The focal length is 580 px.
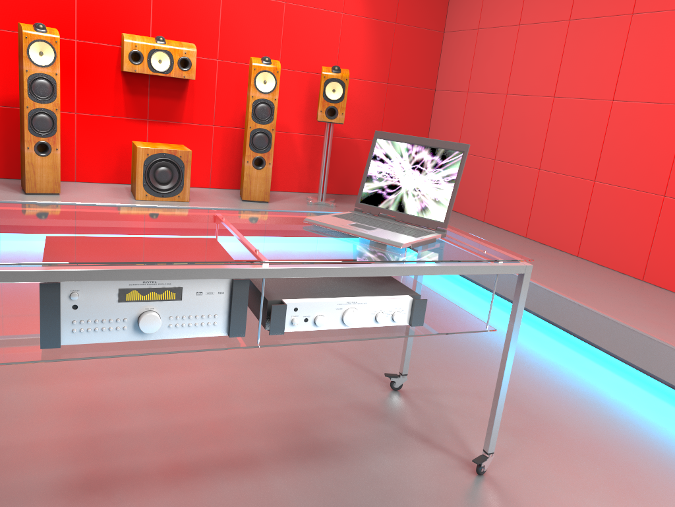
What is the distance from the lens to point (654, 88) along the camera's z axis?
334 cm

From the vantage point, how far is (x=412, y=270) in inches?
58.3

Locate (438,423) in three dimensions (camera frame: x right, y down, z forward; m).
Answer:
(0.36, 0.60, 2.07)

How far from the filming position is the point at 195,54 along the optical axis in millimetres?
4217

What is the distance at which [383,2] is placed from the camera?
16.1 ft

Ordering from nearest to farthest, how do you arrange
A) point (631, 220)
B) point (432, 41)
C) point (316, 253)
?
point (316, 253)
point (631, 220)
point (432, 41)

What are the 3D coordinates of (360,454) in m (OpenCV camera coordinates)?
(0.07, 0.63, 1.83)

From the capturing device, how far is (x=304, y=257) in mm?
1386

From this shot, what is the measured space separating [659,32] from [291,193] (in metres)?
2.87

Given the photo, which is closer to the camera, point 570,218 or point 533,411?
point 533,411

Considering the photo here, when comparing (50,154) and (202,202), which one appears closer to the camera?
(50,154)

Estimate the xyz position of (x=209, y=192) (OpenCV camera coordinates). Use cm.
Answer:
(-100, -48, 458)

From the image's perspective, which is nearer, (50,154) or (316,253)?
(316,253)

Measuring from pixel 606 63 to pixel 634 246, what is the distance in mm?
1159

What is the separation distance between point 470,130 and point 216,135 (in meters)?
2.09

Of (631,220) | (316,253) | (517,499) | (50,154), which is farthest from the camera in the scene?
(50,154)

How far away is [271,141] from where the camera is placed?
14.1 ft

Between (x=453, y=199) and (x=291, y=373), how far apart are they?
100cm

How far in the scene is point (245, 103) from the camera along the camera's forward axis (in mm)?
4689

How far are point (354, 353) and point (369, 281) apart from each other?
38.2 inches

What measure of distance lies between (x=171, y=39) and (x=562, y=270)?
3191mm

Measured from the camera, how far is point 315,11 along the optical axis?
185 inches

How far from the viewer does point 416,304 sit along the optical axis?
1.55 metres
